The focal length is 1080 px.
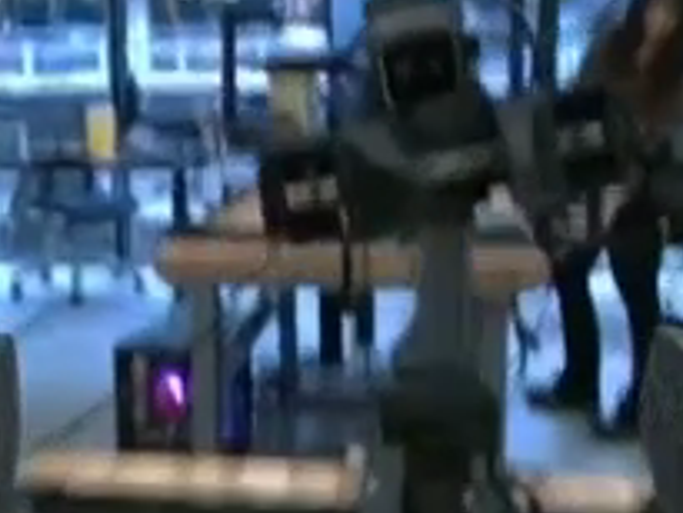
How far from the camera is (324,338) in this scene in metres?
3.768

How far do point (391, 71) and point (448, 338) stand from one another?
0.992 ft

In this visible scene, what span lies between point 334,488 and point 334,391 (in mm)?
2464

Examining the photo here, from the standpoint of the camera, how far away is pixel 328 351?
3.736m

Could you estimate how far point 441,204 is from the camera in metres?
0.587

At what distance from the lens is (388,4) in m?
0.629

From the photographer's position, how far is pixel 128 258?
5083mm

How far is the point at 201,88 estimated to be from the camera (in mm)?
5126

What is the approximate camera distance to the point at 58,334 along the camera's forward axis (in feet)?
15.305

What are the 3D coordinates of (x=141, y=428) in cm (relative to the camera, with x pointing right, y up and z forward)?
(-54.7, -46.3, 291.5)

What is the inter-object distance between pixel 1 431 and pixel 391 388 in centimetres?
74.6

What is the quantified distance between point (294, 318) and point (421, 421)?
270.0 cm

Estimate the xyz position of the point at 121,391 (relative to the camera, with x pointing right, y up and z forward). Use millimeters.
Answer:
(-607, -368, 2938)

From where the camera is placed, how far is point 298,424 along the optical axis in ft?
10.604

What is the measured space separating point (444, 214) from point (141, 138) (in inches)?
174.73

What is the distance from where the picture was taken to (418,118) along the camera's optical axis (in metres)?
0.583

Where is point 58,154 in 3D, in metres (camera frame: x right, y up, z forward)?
(-1.322, 0.472, 4.899)

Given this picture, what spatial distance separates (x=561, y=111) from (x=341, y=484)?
50.2 cm
